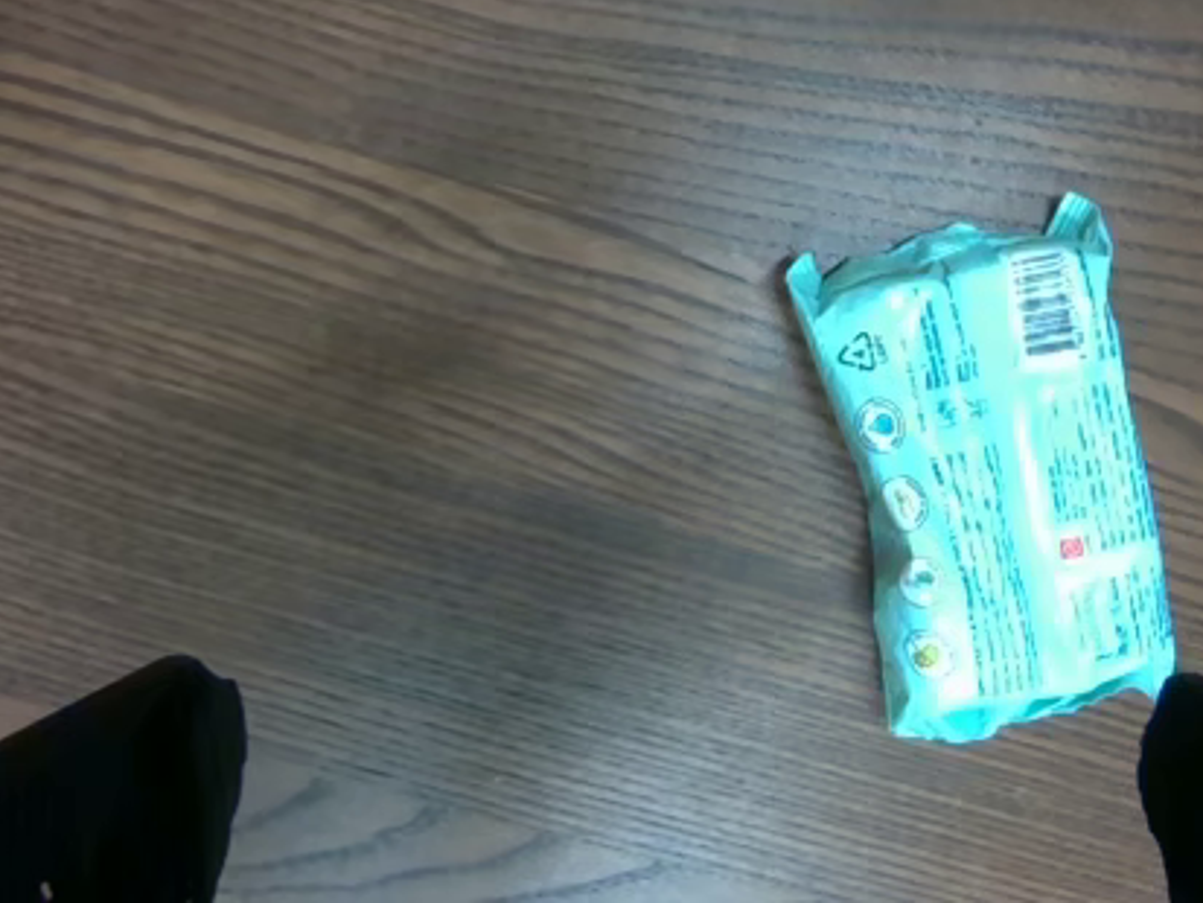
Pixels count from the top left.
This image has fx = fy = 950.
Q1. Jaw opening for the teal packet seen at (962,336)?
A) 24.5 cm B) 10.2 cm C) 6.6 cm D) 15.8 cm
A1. C) 6.6 cm

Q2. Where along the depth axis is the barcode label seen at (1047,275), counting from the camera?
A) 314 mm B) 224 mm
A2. B) 224 mm

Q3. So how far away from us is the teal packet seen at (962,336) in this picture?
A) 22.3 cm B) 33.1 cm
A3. A) 22.3 cm

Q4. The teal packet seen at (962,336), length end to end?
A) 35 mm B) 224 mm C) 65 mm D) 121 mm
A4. D) 121 mm

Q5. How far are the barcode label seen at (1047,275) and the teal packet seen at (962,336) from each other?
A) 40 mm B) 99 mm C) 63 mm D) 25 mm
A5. D) 25 mm

